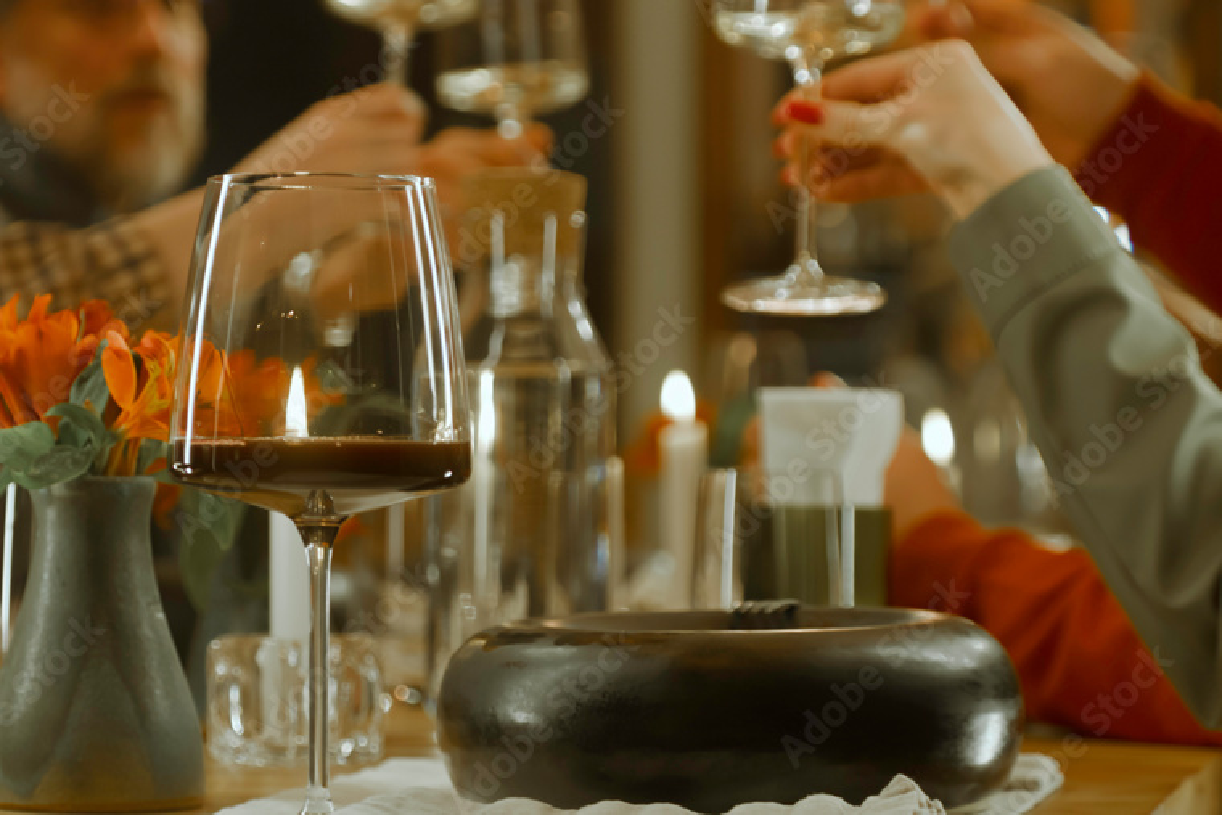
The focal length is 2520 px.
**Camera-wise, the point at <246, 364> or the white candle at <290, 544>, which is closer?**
the point at <246, 364>

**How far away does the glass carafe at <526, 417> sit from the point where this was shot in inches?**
roughly 49.0 in

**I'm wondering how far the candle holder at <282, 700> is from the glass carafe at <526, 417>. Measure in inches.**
roughly 8.6 in

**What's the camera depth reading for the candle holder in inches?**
roughly 43.3 in

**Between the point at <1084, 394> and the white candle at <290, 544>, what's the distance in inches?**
roughly 14.4 in

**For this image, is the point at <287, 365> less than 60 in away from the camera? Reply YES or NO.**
YES

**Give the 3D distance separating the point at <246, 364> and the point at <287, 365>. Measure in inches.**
roughly 0.6 in

